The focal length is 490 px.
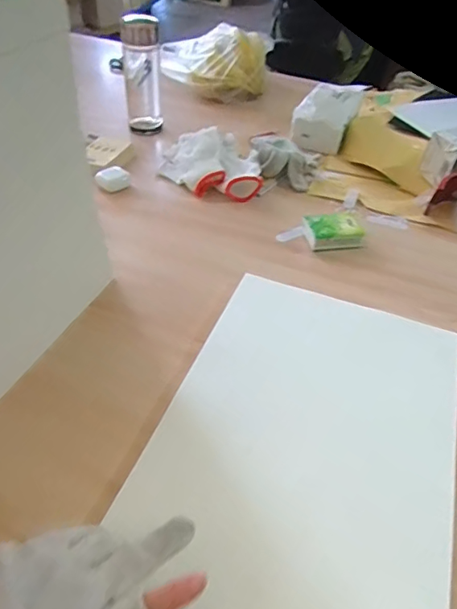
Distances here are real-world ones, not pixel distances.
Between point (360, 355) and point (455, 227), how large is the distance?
0.336 metres

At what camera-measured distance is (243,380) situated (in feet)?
1.640

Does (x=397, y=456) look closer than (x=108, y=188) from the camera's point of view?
Yes

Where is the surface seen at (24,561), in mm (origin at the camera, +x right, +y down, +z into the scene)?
(-120, 151, 288)

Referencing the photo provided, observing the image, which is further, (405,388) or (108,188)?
(108,188)

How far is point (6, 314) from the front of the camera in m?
0.403

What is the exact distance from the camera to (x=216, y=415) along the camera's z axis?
0.472 meters

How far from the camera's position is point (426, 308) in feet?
2.011

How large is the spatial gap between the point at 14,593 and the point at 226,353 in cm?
28.9

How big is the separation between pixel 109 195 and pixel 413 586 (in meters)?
0.620

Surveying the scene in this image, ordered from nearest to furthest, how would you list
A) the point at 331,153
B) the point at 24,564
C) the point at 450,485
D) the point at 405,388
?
the point at 24,564, the point at 450,485, the point at 405,388, the point at 331,153

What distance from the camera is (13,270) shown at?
39.0 centimetres

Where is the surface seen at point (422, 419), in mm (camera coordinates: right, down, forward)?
(190, 112, 475)

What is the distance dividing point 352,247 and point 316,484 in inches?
13.67

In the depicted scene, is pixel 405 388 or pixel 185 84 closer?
pixel 405 388

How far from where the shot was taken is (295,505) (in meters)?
0.428

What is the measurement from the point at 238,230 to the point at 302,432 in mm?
329

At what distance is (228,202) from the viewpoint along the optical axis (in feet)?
2.466

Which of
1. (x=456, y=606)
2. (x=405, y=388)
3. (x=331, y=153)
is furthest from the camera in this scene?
(x=331, y=153)

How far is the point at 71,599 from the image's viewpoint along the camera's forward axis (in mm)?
279

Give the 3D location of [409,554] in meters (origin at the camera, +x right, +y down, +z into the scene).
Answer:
(0.144, 0.199, 0.387)

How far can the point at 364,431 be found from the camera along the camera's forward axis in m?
0.474

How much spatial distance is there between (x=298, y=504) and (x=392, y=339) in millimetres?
219
